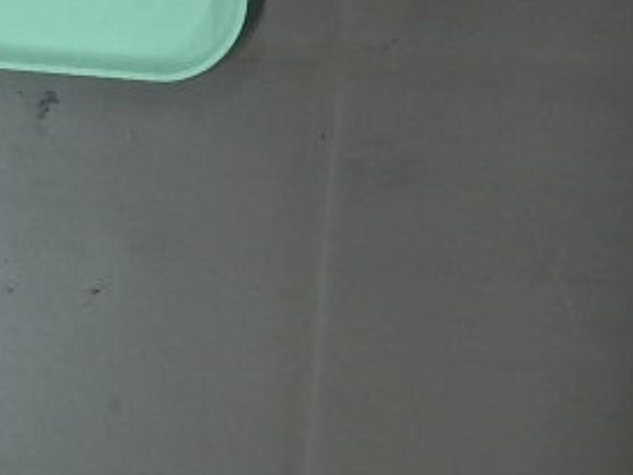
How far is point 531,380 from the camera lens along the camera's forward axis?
0.469 m

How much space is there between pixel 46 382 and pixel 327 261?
0.134 m

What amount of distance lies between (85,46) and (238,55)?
6.3 centimetres

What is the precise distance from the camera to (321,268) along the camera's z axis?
1.491ft

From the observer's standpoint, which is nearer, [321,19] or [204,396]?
[321,19]

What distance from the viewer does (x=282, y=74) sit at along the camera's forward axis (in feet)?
1.434

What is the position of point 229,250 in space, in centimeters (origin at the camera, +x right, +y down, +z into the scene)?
(-3.7, 0.5, 45.1)

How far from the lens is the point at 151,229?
448mm

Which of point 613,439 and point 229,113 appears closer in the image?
point 229,113

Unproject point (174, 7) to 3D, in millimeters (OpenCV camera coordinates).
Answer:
(-58, -94, 429)

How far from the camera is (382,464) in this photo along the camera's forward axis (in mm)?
474

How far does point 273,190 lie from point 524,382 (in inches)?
5.49

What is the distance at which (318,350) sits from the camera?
46.2 centimetres

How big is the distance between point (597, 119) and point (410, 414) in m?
0.150

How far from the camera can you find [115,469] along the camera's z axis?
469 mm

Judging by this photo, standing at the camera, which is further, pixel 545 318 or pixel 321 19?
pixel 545 318

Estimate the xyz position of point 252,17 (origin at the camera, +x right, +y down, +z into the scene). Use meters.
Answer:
(-0.026, -0.091, 0.432)

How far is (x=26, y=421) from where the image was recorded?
463mm

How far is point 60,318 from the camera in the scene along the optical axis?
1.490 ft

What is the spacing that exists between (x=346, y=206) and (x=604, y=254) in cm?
11.3
